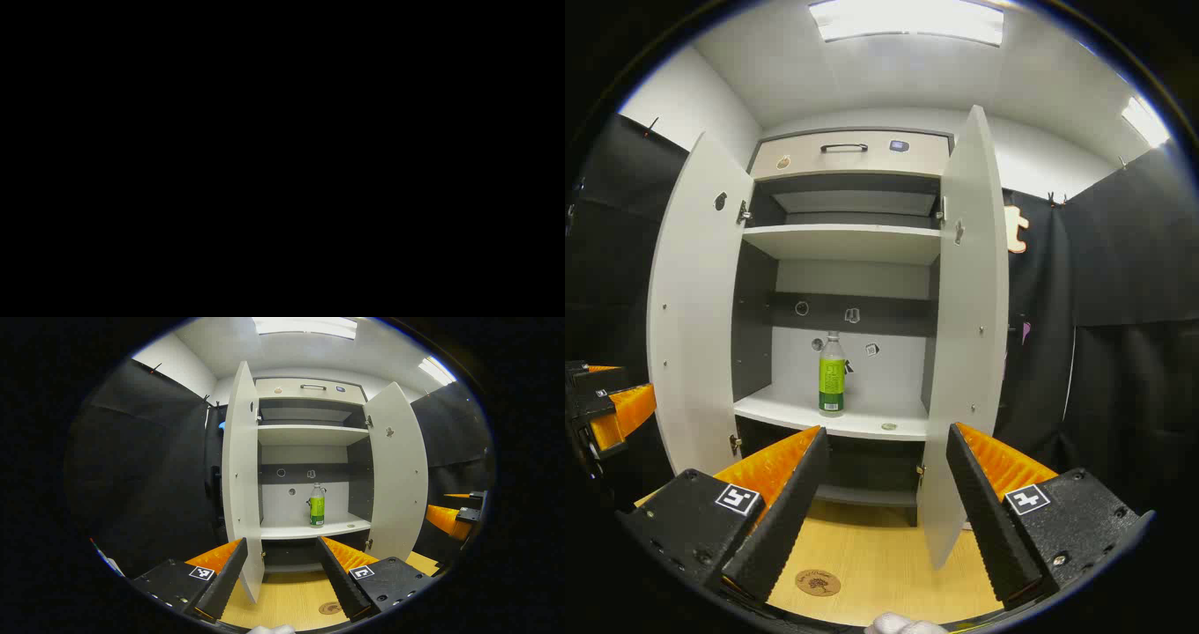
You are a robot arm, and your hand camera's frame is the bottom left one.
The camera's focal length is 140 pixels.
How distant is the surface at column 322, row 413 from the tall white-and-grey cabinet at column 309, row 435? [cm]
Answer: about 18.6 cm
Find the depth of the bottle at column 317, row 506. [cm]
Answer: about 54.5 cm
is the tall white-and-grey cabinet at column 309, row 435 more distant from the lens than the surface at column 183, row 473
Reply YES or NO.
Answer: NO
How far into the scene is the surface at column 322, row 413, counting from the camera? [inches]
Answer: about 24.7 in
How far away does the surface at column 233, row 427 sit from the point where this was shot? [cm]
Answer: about 22.5 cm
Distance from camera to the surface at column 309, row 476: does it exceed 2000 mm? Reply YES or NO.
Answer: NO
